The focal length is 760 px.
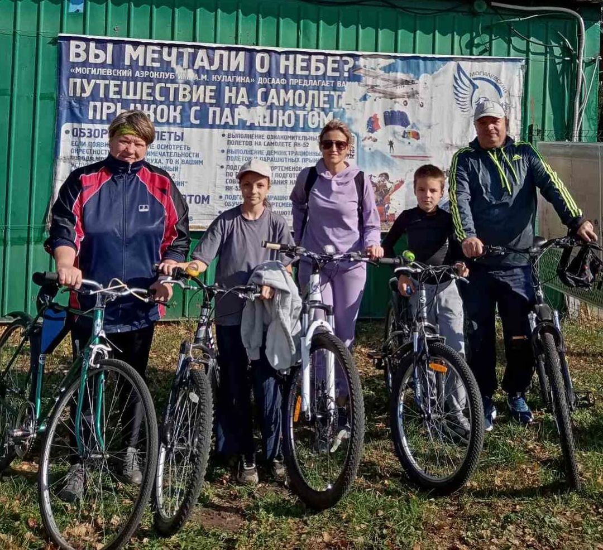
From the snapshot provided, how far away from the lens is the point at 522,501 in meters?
3.91

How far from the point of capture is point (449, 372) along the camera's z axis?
3943 millimetres

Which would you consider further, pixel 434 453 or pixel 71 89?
pixel 71 89

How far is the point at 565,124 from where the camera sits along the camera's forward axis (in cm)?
803

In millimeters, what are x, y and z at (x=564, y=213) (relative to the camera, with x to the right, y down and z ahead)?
(1566, -367, 4535)

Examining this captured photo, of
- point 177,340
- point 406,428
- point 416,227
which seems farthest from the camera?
point 177,340

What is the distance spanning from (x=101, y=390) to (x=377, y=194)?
15.7ft

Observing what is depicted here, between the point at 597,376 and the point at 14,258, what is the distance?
538 cm

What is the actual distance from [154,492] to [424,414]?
56.2 inches

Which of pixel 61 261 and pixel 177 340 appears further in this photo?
pixel 177 340

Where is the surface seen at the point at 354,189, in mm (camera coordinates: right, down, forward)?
(328, -529, 4734)

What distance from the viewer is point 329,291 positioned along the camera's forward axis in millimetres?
4648

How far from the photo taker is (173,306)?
7.62 meters

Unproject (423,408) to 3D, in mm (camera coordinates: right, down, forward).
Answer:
(640, 701, 4000)

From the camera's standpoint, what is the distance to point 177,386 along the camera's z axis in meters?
3.73

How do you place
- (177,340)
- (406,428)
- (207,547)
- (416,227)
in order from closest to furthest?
(207,547) < (406,428) < (416,227) < (177,340)

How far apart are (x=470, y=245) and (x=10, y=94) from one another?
493 cm

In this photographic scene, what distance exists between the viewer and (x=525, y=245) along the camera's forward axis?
187 inches

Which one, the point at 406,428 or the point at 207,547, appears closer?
the point at 207,547

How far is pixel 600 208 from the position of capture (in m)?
6.48

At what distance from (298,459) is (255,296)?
2.83 feet

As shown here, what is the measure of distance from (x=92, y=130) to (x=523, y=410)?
473 cm

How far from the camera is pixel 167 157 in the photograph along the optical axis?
7449mm
